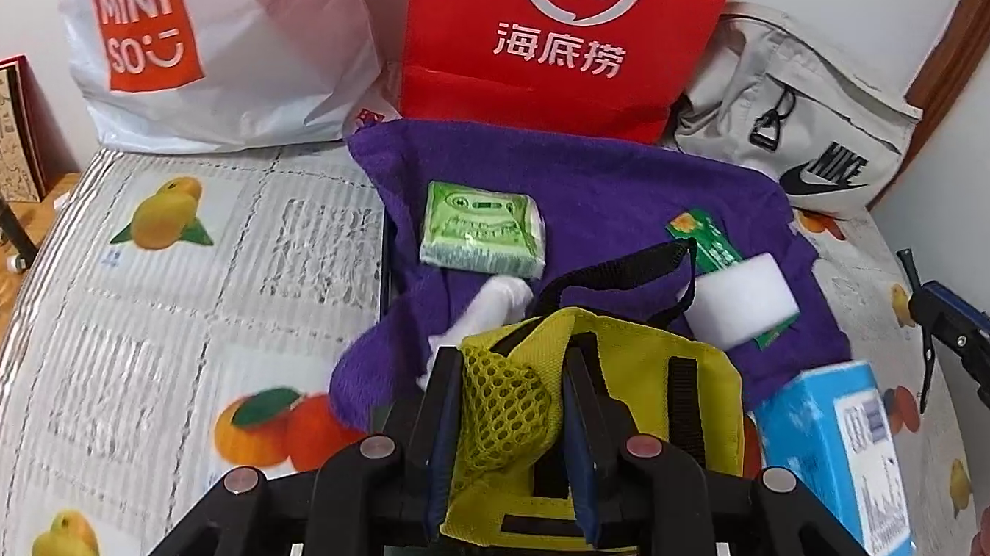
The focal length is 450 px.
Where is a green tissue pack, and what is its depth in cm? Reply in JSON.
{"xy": [484, 231], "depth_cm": 25.9}
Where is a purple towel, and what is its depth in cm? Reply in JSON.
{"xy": [607, 198], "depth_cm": 34.6}
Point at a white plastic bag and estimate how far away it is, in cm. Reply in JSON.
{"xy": [211, 3], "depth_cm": 17.3}
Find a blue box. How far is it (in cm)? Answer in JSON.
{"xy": [823, 427], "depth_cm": 19.8}
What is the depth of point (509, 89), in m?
0.334
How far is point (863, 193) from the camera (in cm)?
40.8
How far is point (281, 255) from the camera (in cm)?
25.4
